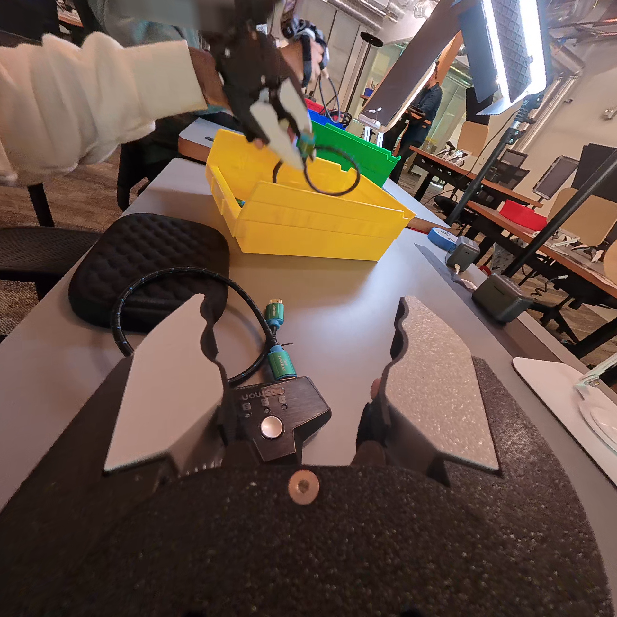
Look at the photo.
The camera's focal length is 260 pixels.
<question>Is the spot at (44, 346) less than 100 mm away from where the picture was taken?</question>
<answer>No</answer>
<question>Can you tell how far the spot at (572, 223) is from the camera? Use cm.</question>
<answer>Around 149 cm</answer>
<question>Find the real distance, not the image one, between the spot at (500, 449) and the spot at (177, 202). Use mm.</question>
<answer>Around 465 mm</answer>
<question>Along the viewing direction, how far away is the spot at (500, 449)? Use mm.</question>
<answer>Around 61 mm</answer>
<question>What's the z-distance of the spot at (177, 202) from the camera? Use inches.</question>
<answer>Around 16 in</answer>
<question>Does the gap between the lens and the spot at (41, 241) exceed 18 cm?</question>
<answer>Yes</answer>
